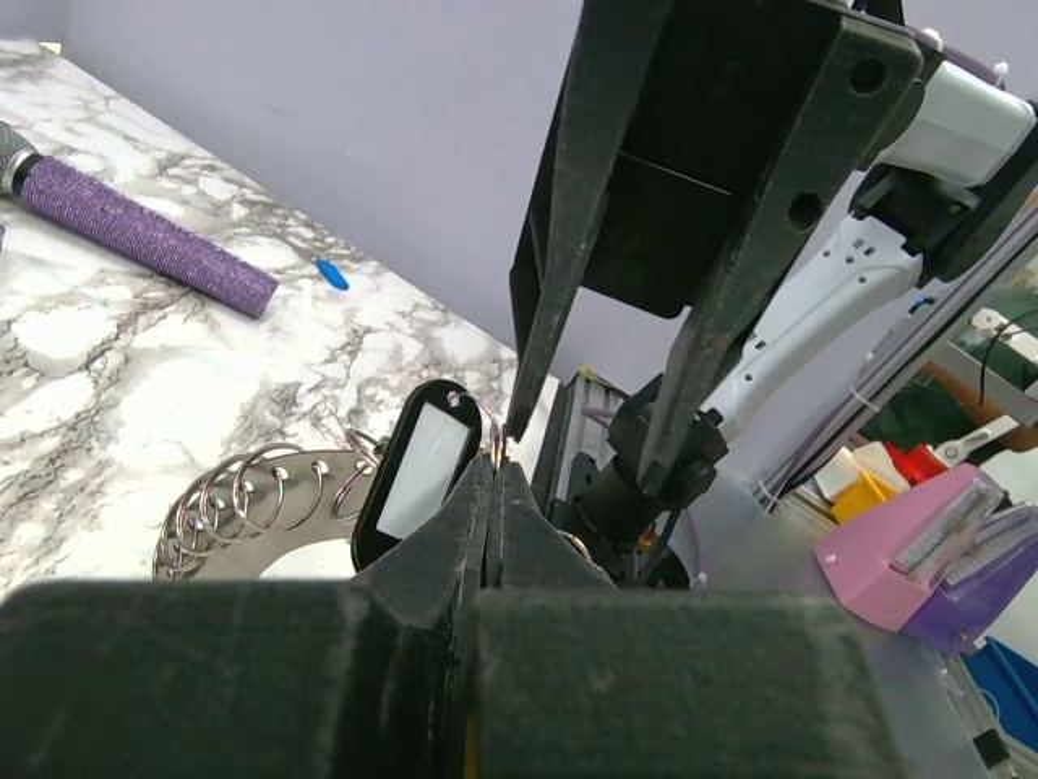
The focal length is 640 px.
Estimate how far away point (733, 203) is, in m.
0.18
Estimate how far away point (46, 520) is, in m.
0.30
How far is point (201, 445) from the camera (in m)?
0.39
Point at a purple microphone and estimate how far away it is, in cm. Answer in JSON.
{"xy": [62, 193], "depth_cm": 46.2}
